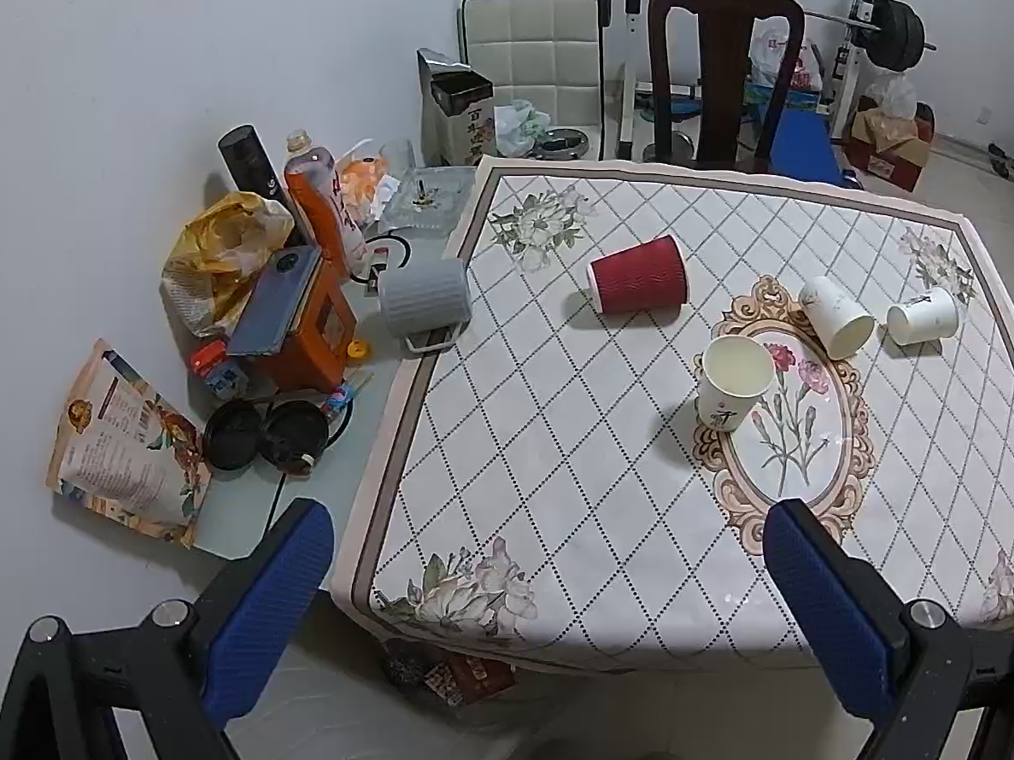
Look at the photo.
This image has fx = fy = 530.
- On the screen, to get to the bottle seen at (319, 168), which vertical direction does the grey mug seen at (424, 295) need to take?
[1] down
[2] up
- 2
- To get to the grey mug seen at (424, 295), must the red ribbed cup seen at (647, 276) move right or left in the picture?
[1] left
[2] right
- 1
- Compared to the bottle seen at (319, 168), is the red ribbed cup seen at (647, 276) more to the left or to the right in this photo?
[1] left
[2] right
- 2
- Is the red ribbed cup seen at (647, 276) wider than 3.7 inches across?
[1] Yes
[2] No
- 2
